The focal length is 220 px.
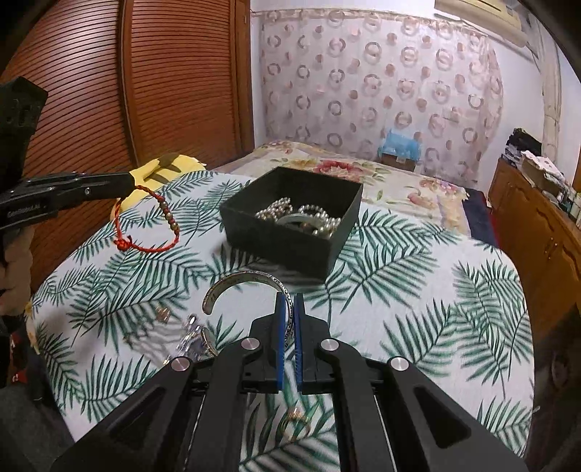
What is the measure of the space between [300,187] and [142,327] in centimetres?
26.7

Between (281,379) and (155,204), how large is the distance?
0.41m

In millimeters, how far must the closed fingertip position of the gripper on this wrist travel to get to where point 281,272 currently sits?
106

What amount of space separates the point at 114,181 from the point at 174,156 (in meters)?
0.69

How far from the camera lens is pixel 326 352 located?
2.93 inches

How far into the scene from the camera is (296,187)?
12.32 inches

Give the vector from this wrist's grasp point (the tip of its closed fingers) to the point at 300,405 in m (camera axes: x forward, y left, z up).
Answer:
(0.004, -0.007, -0.080)

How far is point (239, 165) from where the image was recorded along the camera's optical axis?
107.3cm

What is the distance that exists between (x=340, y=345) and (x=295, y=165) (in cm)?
122.4

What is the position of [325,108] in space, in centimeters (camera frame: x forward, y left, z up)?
(178.5, -33.5, 127.3)

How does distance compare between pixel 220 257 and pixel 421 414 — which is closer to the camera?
pixel 421 414

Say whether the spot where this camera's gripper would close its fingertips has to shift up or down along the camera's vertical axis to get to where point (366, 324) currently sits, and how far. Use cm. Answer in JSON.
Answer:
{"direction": "down", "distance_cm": 3.4}

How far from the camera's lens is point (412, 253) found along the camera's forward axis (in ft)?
0.81

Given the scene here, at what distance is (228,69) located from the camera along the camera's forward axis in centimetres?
97.5

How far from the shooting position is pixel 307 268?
22.1cm

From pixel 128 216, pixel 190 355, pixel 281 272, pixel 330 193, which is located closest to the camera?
pixel 190 355

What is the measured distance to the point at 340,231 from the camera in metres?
0.21

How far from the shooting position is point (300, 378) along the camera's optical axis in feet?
0.22

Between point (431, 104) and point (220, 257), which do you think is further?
point (431, 104)

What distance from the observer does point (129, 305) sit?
7.72 inches

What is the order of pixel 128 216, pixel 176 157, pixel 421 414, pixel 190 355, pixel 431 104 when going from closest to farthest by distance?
pixel 421 414, pixel 190 355, pixel 128 216, pixel 176 157, pixel 431 104

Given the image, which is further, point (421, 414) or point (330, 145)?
point (330, 145)

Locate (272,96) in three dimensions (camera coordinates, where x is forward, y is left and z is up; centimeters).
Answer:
(189.7, 16.7, 150.3)

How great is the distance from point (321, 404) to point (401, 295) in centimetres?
13.2

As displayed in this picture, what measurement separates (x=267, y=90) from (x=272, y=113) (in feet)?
0.86

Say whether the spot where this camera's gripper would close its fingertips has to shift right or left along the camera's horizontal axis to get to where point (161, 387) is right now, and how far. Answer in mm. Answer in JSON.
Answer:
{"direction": "left", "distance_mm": 42}

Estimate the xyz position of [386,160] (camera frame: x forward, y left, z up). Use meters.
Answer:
(1.637, -0.803, 0.697)
